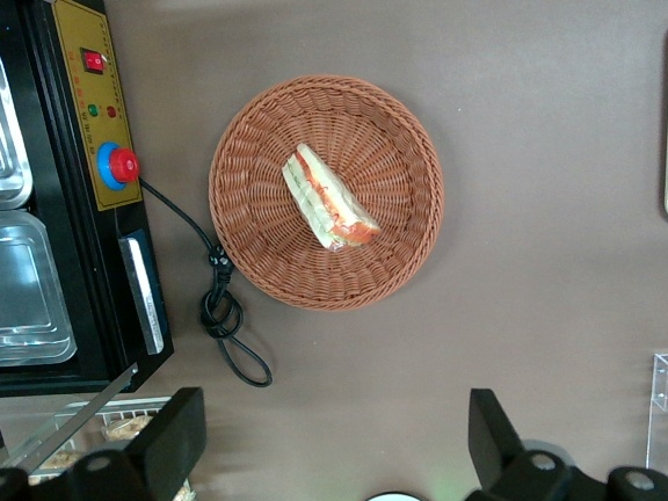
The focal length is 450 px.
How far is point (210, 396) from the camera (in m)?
0.699
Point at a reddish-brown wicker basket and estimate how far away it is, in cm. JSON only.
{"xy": [356, 126], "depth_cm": 57.6}
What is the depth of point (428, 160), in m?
0.540
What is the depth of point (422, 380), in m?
0.680
